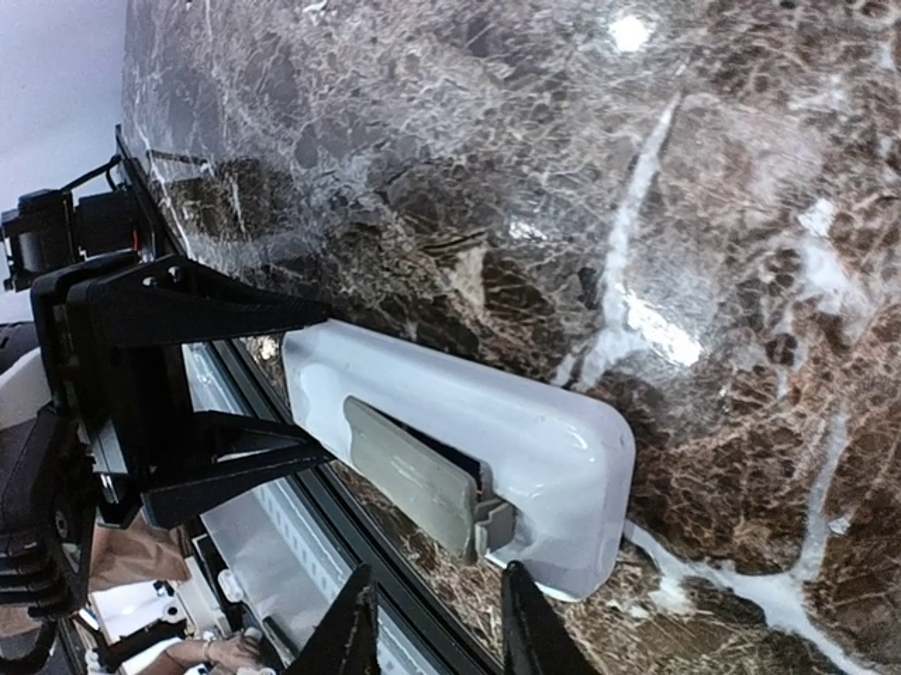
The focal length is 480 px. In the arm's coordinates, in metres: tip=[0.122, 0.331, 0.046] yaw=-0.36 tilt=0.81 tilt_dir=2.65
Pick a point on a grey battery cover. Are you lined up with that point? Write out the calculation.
Grey battery cover: pixel (410, 480)
Going straight down, the gripper lands at: (465, 564)
Offset right in the image ≈ -0.021 m
Offset up in the image ≈ 0.011 m
Image right, in the arm's axes = (cos(yaw), sin(yaw)) = (cos(-0.36), sin(-0.36)) = (0.936, -0.352)
Image up, in the arm's axes = (-sin(yaw), cos(yaw)) = (0.352, 0.936)
Move = offset right * image right + offset up * image up = -0.021 * (0.936, -0.352) + 0.011 * (0.352, 0.936) = (-0.016, 0.018) m
Target = tip + move = (0.122, 0.331) + (-0.016, 0.018) = (0.106, 0.349) m
Distance to move = sqrt((-0.016)^2 + 0.018^2) = 0.024 m
Lined up (within 0.02 m)? 0.024 >= 0.02, so no
